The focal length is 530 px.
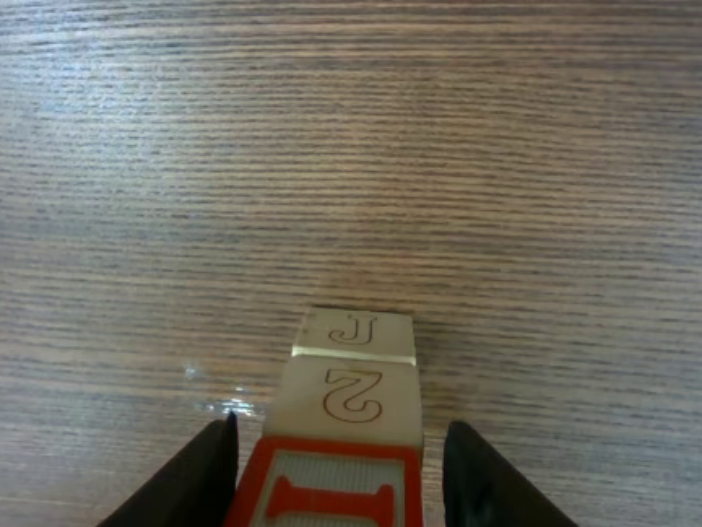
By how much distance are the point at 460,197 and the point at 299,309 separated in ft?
0.186

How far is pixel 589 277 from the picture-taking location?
14.9 centimetres

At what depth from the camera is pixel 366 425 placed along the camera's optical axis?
10.0 cm

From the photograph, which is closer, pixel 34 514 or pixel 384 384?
pixel 384 384

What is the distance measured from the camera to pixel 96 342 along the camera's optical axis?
0.165 metres

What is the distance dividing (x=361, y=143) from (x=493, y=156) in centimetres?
3.5

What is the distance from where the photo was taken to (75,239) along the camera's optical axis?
6.16 inches

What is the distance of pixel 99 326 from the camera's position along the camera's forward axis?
6.45 inches

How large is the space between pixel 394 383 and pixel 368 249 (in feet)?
0.154

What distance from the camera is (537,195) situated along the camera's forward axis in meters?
0.143

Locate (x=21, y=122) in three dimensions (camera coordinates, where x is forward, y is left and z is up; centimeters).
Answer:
(14.7, 9.5, 4.0)

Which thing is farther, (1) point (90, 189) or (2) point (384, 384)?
(1) point (90, 189)

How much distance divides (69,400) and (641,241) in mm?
182

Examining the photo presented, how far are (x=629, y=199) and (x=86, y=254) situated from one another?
156 mm

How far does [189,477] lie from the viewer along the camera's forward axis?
7.1cm

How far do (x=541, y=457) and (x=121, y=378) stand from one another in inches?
5.33

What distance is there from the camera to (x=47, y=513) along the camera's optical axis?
186mm

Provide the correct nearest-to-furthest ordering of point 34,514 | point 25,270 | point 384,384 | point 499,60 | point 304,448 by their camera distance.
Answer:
1. point 304,448
2. point 384,384
3. point 499,60
4. point 25,270
5. point 34,514

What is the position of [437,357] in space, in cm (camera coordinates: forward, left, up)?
(15.8, -2.6, -2.8)

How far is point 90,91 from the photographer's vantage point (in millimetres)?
144

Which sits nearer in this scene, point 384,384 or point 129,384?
point 384,384

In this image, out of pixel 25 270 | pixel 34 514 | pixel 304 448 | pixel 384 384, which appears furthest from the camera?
pixel 34 514

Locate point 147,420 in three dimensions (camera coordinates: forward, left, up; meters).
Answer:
(0.172, 0.067, -0.051)
